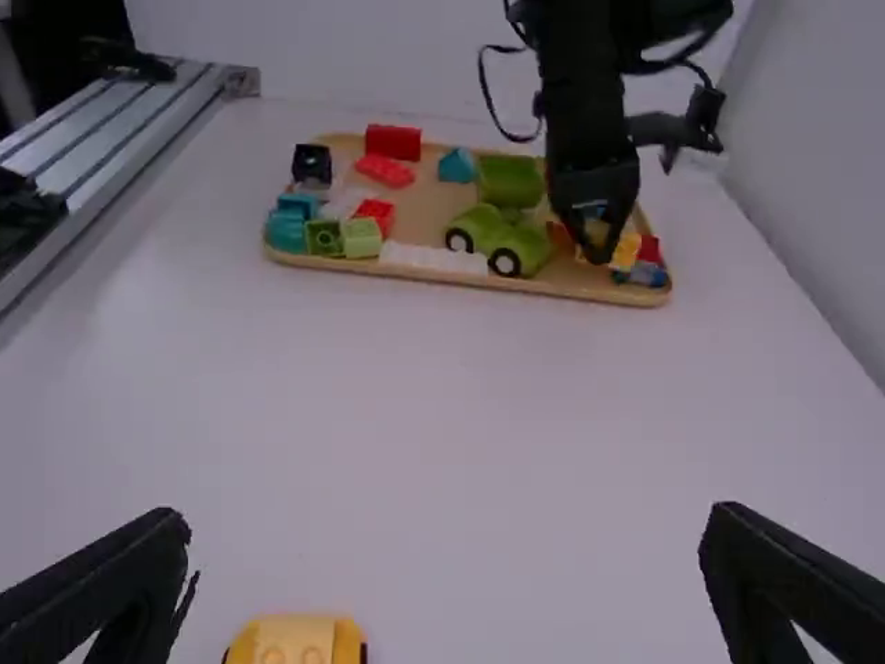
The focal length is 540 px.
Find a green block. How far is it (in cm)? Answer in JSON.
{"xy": [508, 180], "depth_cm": 54.1}
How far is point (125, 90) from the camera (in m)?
0.630
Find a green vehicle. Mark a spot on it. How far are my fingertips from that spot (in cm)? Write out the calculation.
Where the fingertips would meet: at (448, 537), depth ≈ 9.5 cm
Green vehicle: at (515, 242), depth ≈ 48.2 cm
Forward = object depth − fingertip depth = 48.2 − 9.5 = 38.7 cm
Right of the fingertips ≈ 6.2 cm
Down from the fingertips ≈ -12.0 cm
Straight-line distance = √(forward² + right² + down²) = √(38.7² + 6.2² + (-12.0)²) = 41.0 cm
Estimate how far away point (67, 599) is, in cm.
6.6
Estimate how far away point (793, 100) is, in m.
0.612
